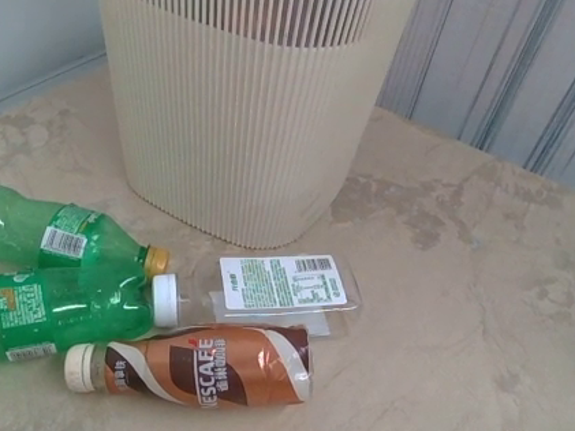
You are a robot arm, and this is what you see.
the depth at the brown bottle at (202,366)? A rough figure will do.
0.34 m.

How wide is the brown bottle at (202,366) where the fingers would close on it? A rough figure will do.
0.05 m.

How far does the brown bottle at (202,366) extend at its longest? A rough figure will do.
0.16 m.

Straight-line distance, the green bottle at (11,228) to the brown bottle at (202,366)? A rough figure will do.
0.19 m.

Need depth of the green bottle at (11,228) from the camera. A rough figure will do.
0.40 m.

